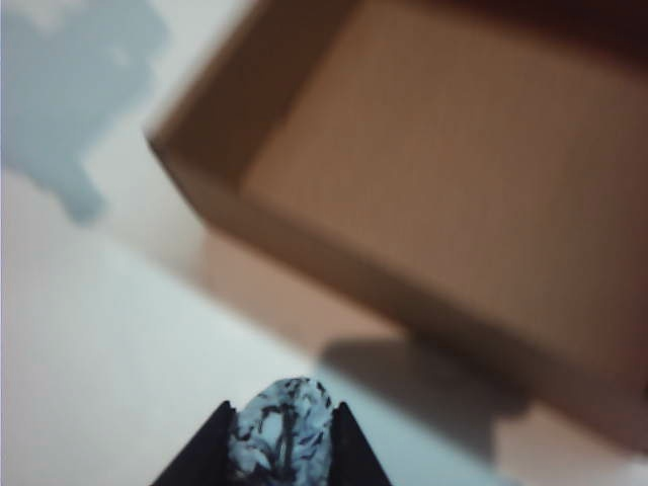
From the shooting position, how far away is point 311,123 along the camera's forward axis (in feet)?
0.75

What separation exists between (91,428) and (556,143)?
23.5 cm

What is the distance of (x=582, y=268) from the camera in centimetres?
18.8

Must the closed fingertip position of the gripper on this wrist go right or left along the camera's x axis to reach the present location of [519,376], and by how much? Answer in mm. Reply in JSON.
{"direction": "right", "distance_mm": 77}

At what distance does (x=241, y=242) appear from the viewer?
0.21 meters

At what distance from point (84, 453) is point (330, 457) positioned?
14.3 cm

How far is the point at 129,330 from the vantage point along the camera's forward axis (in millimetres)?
202

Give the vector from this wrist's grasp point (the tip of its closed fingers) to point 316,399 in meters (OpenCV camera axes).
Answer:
(0.006, -0.003, 0.004)

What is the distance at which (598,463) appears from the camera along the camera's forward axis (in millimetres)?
166

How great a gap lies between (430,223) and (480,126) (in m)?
0.06

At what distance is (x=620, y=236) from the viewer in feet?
0.63

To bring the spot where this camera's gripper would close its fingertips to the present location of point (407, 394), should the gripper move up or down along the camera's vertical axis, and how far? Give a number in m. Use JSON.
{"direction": "down", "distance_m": 0.023}

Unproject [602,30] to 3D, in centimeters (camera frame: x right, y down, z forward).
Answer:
(13.6, -10.5, 22.9)

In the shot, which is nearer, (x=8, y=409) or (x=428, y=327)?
(x=428, y=327)

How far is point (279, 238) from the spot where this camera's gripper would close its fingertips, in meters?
0.10

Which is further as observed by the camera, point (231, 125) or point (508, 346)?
point (231, 125)

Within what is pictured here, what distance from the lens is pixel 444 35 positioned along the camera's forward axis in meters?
0.24

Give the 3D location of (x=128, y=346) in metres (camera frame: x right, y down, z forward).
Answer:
(-0.087, 0.045, 0.199)

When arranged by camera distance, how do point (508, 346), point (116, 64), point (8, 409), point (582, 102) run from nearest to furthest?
point (508, 346)
point (8, 409)
point (582, 102)
point (116, 64)

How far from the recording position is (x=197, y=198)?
195 millimetres

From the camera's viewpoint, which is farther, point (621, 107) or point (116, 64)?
point (116, 64)

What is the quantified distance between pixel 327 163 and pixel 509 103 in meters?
0.09

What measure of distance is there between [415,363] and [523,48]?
164 millimetres

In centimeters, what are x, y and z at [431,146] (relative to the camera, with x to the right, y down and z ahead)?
(4.8, -4.5, 21.6)

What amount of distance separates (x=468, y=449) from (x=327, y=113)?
0.16 m

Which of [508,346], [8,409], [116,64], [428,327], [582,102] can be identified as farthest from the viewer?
[116,64]

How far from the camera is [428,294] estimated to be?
149 millimetres
